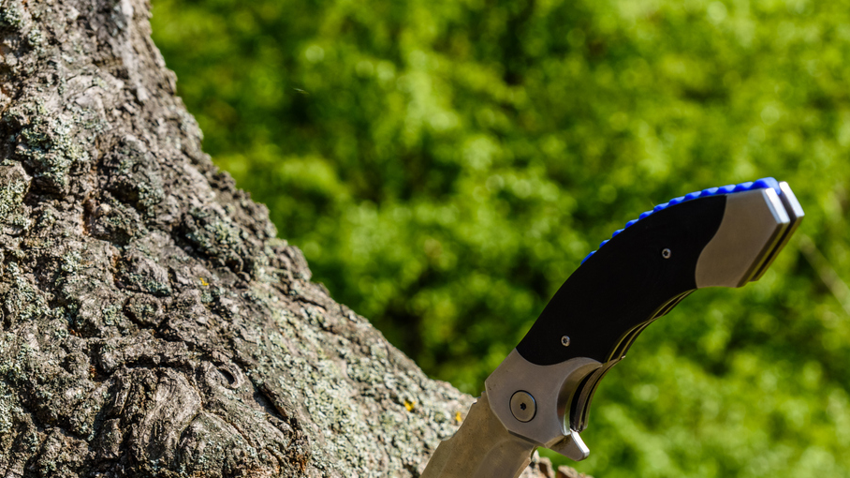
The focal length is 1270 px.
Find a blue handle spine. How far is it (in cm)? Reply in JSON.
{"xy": [696, 194], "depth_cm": 39.8}
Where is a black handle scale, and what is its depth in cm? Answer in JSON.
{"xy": [624, 284], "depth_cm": 41.9}
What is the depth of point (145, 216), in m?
0.504
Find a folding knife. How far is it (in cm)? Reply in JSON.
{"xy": [578, 365], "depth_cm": 43.3}
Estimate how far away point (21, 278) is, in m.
0.471
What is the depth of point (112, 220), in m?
0.497
